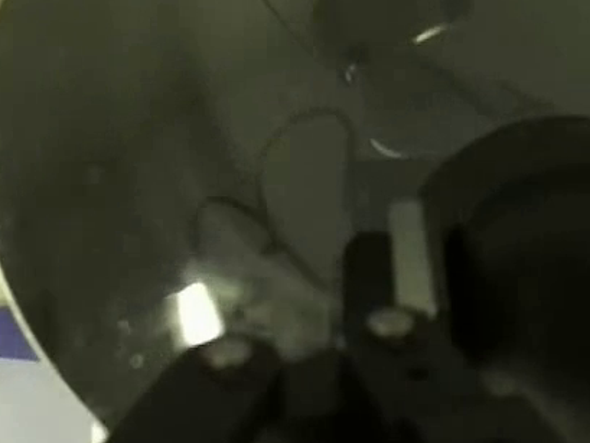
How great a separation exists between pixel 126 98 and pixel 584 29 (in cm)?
9.2

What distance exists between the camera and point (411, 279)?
5.47 inches

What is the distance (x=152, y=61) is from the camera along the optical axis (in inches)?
8.36

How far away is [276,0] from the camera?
8.24 inches

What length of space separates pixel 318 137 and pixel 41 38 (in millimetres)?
58

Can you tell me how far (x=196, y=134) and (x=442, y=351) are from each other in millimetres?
104

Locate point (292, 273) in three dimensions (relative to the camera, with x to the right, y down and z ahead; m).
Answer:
(0.000, 0.010, 0.211)

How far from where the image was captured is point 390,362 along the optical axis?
0.391 ft

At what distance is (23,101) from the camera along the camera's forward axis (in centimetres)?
21.3

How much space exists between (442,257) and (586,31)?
8.1cm

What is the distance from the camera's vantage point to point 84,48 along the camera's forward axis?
213 mm

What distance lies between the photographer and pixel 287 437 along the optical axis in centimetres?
11.5

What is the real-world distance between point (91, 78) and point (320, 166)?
0.049 m

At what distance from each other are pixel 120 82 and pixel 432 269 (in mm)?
95

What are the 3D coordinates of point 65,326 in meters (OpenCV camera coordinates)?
(-0.045, 0.020, 0.216)

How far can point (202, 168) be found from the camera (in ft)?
0.699

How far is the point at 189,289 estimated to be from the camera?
0.214 metres

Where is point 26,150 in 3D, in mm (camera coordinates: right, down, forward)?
(-53, -14, 214)
